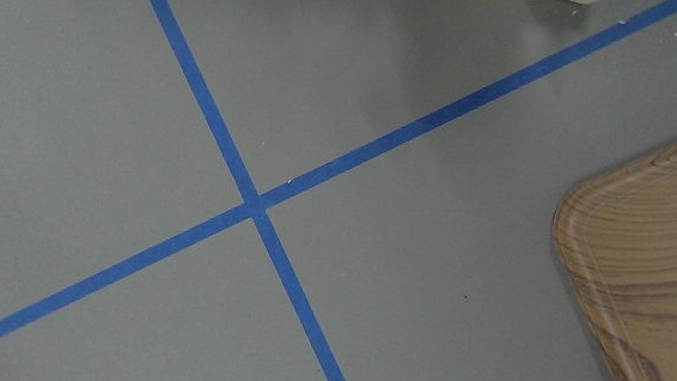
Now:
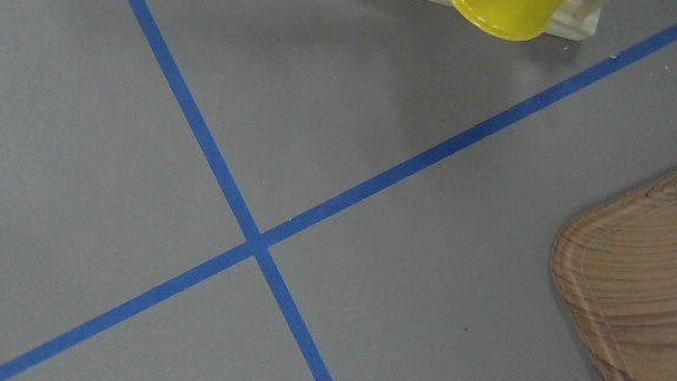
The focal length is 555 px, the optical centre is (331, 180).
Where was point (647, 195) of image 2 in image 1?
[653, 164]
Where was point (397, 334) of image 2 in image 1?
[396, 300]
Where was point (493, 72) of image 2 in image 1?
[500, 35]
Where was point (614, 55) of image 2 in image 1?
[623, 21]
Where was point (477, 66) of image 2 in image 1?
[484, 29]
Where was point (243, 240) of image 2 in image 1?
[240, 201]
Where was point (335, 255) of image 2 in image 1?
[334, 219]
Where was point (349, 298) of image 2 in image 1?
[348, 263]
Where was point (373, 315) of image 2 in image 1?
[372, 280]
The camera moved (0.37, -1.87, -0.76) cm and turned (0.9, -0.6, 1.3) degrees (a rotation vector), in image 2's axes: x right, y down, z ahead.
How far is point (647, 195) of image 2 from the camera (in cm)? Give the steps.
Match in image 1: (653, 164)
Lens distortion: small
With the camera's turn undone = (653, 164) rotated by (-0.9, 0.6, -1.3) degrees = (660, 165)
Parallax in y = 165 − 195 = -30 px
Pixels from centre = 165 − 180 = -15 px
Depth = (focal length × move down − pixels from centre × move ahead) / parallax = (555 × (-1.87) − (-15) × (-0.76)) / (-30) = (-1037.85 − 11.4) / (-30) = -1049.25 / (-30) = 35.0 cm
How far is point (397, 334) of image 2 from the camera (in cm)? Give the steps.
Match in image 1: (396, 300)
Lens distortion: small
With the camera's turn undone = (396, 300) rotated by (-0.9, 0.6, -1.3) degrees = (405, 308)
Parallax in y = 308 − 334 = -26 px
Pixels from centre = 308 − 180 = 128 px
Depth = (focal length × move down − pixels from centre × move ahead) / parallax = (555 × (-1.87) − 128 × (-0.76)) / (-26) = (-1037.85 − (-97.28)) / (-26) = -940.57 / (-26) = 36.2 cm
